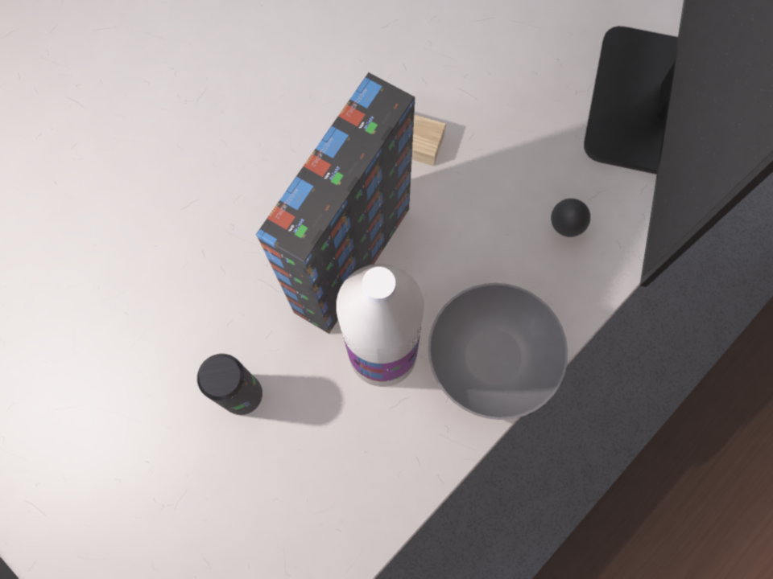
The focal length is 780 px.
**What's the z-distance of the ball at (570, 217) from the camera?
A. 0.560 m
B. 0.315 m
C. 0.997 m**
C

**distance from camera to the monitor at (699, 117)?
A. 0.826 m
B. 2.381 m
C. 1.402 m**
A

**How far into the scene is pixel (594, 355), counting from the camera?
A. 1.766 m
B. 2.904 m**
A

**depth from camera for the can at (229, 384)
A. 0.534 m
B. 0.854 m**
B

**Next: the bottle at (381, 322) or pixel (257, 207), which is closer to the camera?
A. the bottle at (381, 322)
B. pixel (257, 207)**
A

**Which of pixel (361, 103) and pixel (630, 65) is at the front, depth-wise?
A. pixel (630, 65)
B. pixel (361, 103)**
B

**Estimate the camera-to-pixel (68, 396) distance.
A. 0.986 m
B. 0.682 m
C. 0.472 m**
A

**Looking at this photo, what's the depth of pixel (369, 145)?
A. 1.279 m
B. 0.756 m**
B

